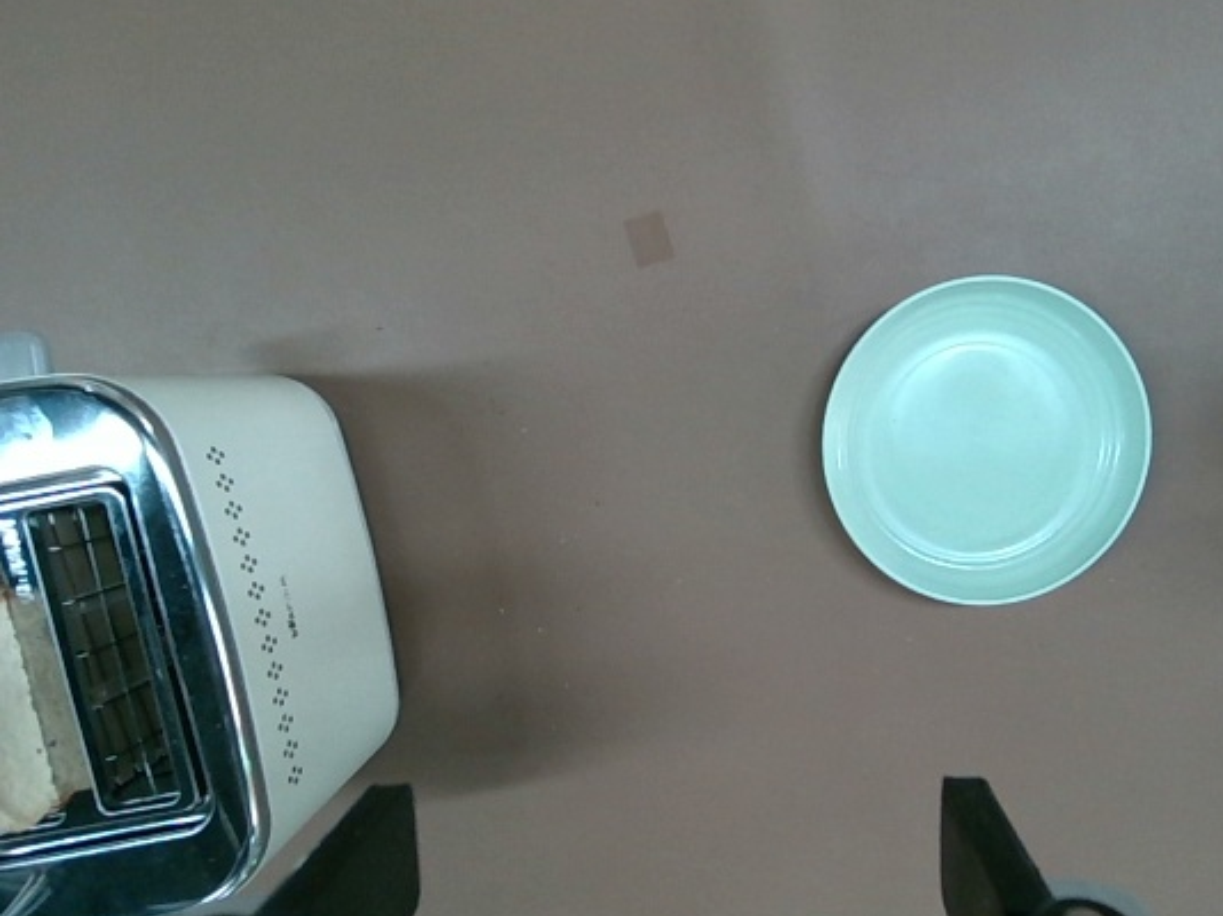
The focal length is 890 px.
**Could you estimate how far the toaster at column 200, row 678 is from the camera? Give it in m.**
Around 0.385 meters.

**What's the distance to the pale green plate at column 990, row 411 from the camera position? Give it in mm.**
Around 546 millimeters.

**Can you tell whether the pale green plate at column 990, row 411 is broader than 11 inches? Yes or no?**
No.

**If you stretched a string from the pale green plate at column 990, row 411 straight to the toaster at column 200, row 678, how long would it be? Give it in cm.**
Around 44.1 centimeters.

